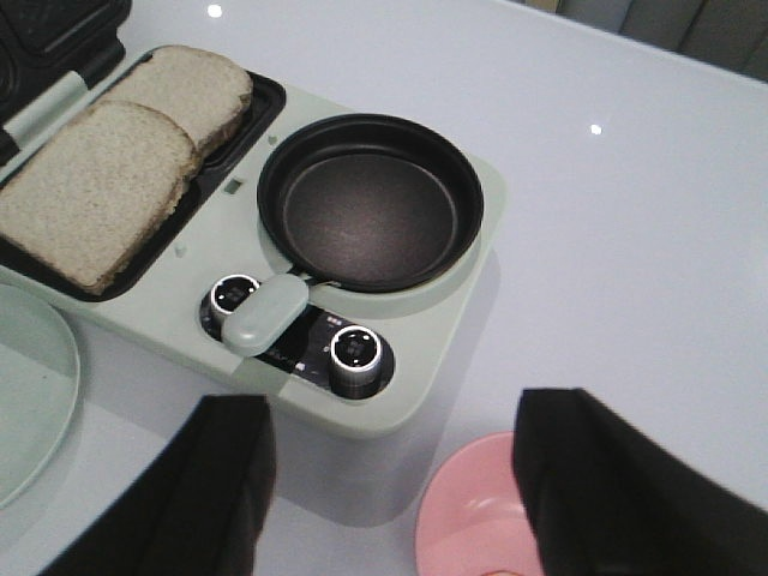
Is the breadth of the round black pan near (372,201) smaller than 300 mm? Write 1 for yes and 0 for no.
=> 1
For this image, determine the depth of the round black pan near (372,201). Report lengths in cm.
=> Approx. 45.3 cm.
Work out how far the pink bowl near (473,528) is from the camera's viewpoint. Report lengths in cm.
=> Approx. 36.6 cm.
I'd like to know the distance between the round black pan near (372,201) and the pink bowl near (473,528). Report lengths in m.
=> Approx. 0.239 m.
